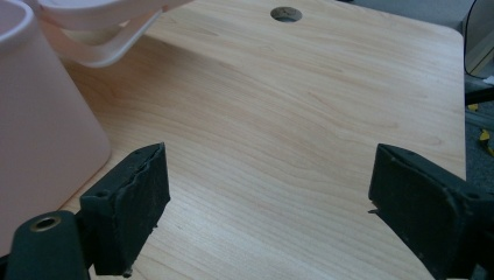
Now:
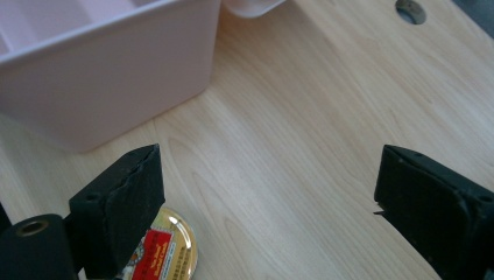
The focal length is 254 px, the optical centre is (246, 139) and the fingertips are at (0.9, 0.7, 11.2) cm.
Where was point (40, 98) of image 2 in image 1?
out of view
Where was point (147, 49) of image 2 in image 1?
out of view
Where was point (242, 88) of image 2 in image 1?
[152, 138]
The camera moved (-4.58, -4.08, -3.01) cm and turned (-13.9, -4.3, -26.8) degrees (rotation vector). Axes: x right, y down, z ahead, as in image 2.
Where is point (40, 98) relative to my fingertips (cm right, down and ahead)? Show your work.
Same point in image 1: out of view, so can't triangulate
Depth by eye ≈ 13.5 cm
Right of the camera ≈ -11.1 cm
Down from the camera ≈ -2.2 cm
Offset = (right, down, depth) - fingertips = (-11.1, -2.2, 13.5) - (0.9, 0.7, 11.2) = (-12.0, -2.9, 2.3) cm
Would the fingertips close on that exact spot? no
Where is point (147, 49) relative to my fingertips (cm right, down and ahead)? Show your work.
Same point in image 1: out of view, so can't triangulate
Depth by eye ≈ 15.1 cm
Right of the camera = (x - centre x) × depth / focal length = (147 - 246) × 15.1 / 254 = -5.9 cm
Down from the camera = (y - centre y) × depth / focal length = (49 - 139) × 15.1 / 254 = -5.4 cm
Offset = (right, down, depth) - fingertips = (-5.9, -5.4, 15.1) - (0.9, 0.7, 11.2) = (-6.8, -6.1, 3.9) cm
Would the fingertips close on that exact spot? no
